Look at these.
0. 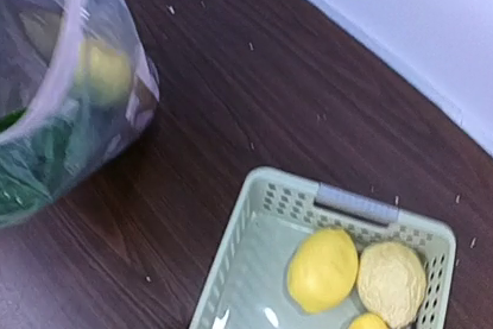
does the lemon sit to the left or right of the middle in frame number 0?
right

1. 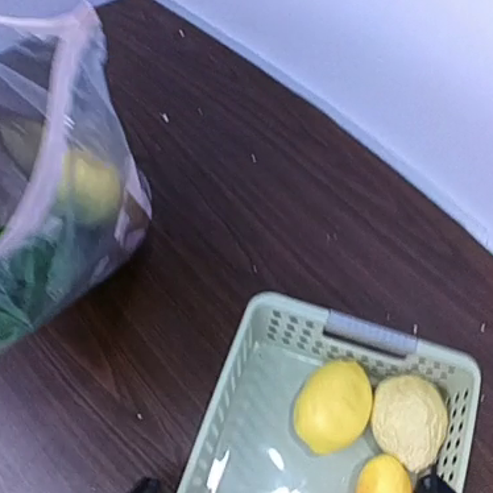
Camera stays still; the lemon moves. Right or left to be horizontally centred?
left

